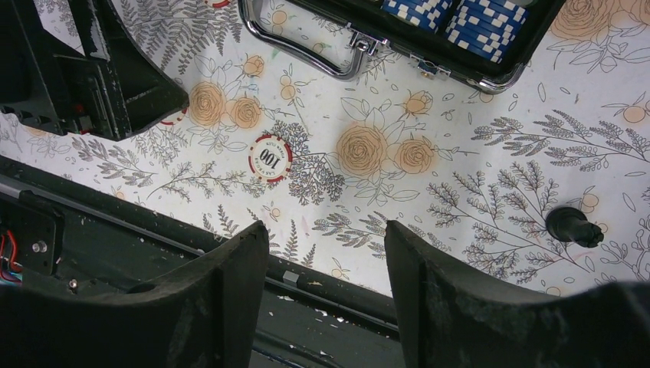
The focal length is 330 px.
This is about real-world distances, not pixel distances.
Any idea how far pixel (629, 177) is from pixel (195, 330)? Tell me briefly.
Pixel (629, 177) and pixel (195, 330) sit about 27.2 centimetres from each other.

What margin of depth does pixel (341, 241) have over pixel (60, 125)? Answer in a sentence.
The camera's distance to pixel (341, 241) is greater than its distance to pixel (60, 125) by 6.7 centimetres.

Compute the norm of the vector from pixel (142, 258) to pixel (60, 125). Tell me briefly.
distance from pixel (142, 258) to pixel (60, 125) is roughly 17.1 centimetres

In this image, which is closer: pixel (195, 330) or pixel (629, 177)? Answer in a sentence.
In the depth comparison of pixel (195, 330) and pixel (629, 177), the closer one is pixel (195, 330).

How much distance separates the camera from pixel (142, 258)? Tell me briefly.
The range from the camera to pixel (142, 258) is 33.6 centimetres.

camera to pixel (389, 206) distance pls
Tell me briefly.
Measured from the camera, pixel (389, 206) is 26.2 centimetres away.

